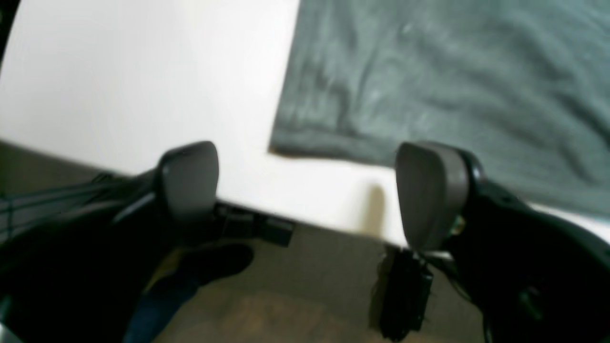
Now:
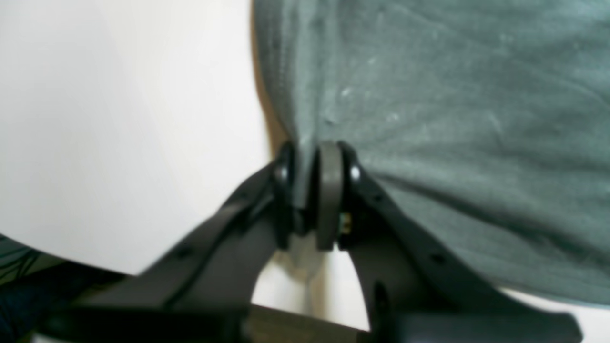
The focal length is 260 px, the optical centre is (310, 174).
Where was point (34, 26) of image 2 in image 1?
out of view
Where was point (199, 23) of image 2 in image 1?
out of view
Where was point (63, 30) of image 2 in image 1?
out of view
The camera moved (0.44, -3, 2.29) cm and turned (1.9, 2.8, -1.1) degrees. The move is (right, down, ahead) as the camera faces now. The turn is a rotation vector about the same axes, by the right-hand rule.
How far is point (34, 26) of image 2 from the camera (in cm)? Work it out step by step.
Same point in image 1: out of view, so can't triangulate
Depth ≈ 13.0 cm
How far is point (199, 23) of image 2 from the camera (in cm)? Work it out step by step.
Same point in image 1: out of view, so can't triangulate
Depth ≈ 12.7 cm
